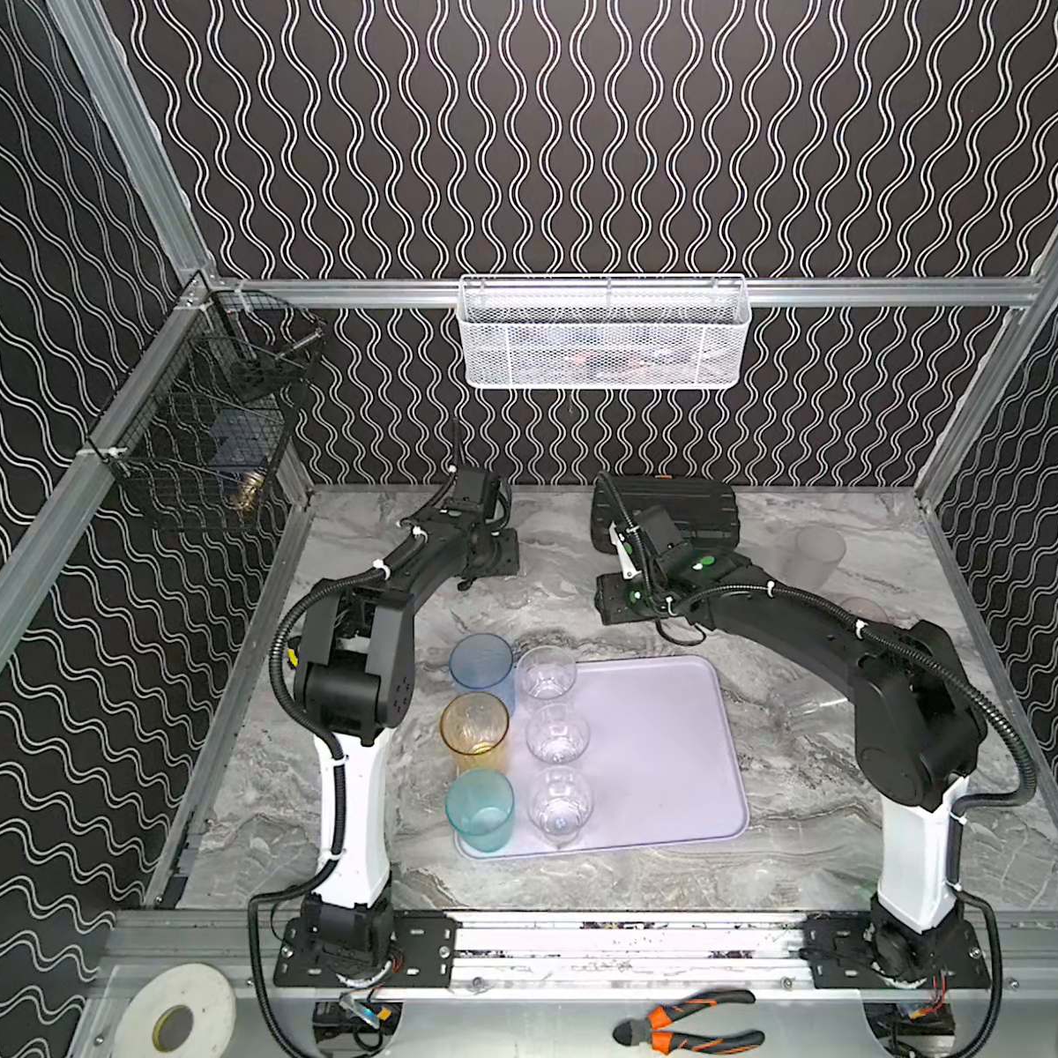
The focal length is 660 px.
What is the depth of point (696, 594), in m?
0.664
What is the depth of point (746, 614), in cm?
62.6
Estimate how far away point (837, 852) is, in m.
0.826
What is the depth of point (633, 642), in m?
1.024
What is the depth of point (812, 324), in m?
1.018
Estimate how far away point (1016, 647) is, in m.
1.021
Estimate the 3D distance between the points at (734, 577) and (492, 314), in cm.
55.0
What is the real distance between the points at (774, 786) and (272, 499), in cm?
96.9
